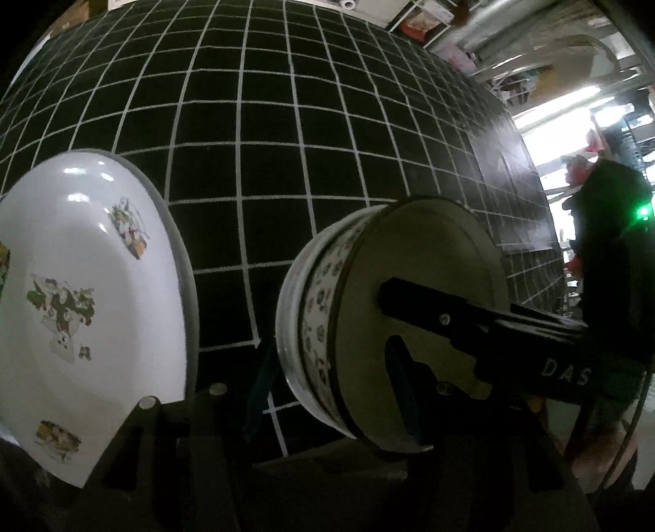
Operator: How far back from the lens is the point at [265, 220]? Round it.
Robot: 19cm
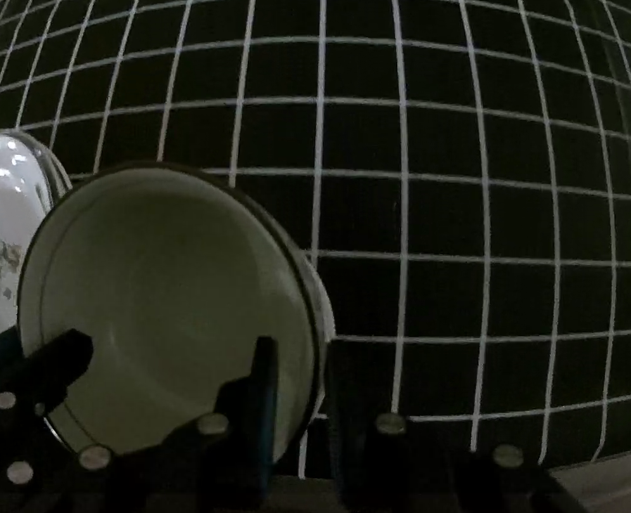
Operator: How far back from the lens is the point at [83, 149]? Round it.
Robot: 23cm
